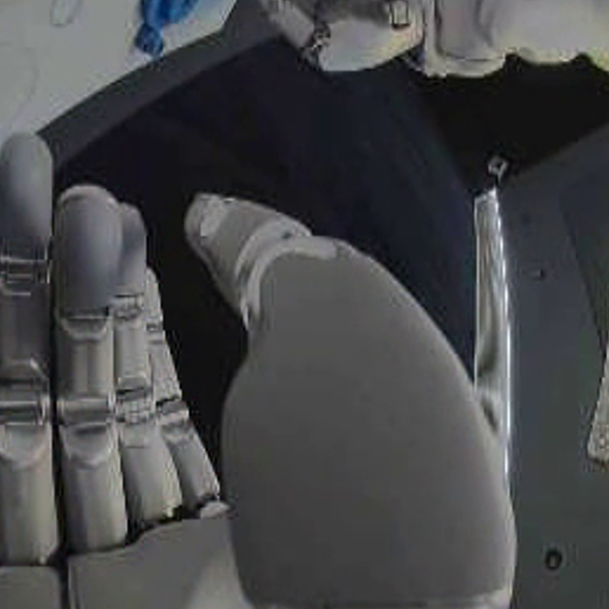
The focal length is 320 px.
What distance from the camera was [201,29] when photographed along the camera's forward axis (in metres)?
0.305

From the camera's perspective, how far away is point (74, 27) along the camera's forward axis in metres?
0.138

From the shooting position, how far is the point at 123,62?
0.220m

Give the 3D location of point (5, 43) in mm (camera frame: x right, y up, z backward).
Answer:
(-149, 119, -96)

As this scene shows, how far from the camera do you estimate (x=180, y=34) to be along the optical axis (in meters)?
0.273

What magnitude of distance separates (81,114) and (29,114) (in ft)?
0.337

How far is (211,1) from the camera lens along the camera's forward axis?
0.271m

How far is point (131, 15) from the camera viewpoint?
0.180 meters

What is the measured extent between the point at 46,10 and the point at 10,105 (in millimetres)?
58

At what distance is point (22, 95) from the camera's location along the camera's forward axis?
134 mm

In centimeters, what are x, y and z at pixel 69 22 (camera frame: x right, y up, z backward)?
(-13.5, 14.7, -13.1)

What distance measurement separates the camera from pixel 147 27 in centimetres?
19.9

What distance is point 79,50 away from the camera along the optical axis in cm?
15.7

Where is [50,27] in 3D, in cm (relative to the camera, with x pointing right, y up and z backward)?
(-13.9, 13.9, -12.0)
